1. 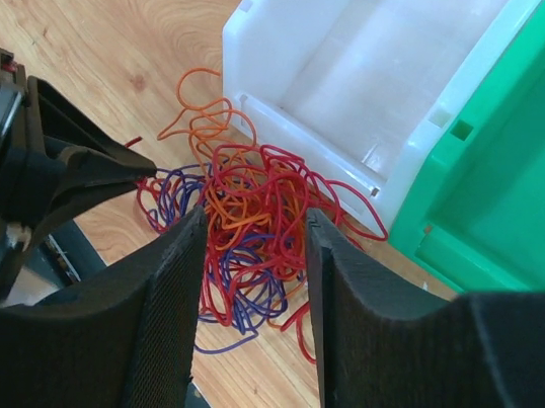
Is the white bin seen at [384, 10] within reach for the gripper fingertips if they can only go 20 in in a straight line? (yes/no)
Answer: Yes.
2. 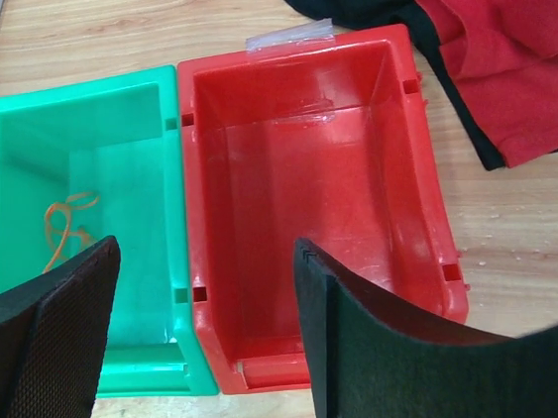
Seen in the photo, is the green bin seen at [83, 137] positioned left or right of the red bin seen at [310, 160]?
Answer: Left.
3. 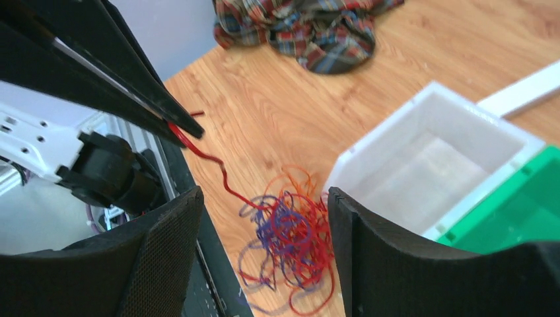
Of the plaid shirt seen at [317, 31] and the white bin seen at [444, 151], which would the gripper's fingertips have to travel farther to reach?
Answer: The plaid shirt.
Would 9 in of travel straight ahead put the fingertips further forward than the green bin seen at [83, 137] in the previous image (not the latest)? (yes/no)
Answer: Yes.
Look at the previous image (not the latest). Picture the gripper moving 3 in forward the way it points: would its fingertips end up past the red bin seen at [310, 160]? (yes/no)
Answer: No.
